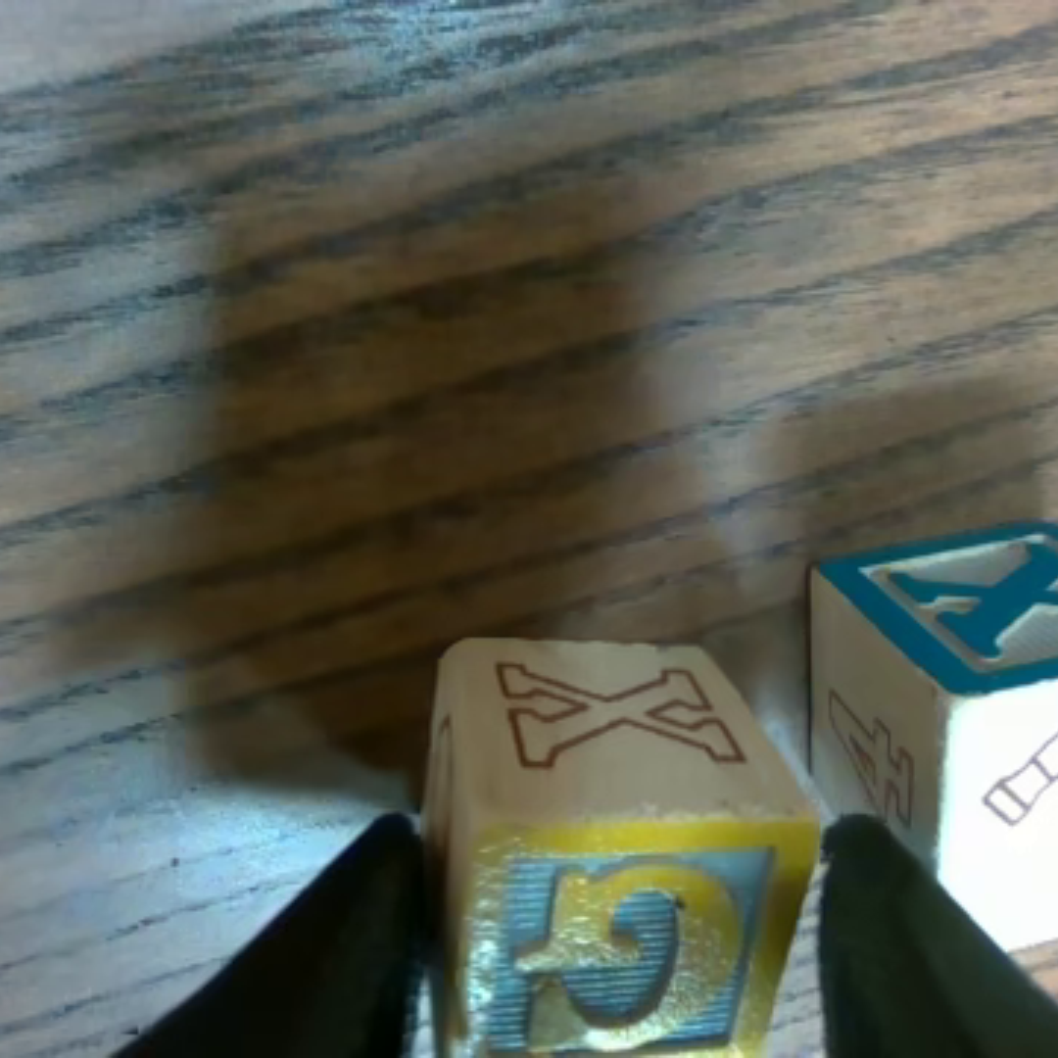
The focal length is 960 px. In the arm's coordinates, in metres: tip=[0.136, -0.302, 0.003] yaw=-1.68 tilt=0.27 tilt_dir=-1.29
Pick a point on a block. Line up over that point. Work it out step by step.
Block: at (1024, 674)
Where the gripper would land: (601, 868)
Error right in the picture ≈ 0.034 m
Error up in the picture ≈ 0.026 m
Picture right, in the arm's axes = (cos(yaw), sin(yaw)) = (cos(-1.68), sin(-1.68)) = (-0.109, -0.994)
Picture up, in the arm's axes = (-sin(yaw), cos(yaw)) = (0.994, -0.109)
Move = error right × picture right + error up × picture up = 0.034 × (-0.109, -0.994) + 0.026 × (0.994, -0.109) = (0.022, -0.037) m
New position = tip + move = (0.136, -0.302) + (0.022, -0.037) = (0.158, -0.339) m
Length of the move = √(0.022² + (-0.037)²) = 0.043 m
Lined up to begin with (within 0.02 m)? 0.043 ≥ 0.02, so no
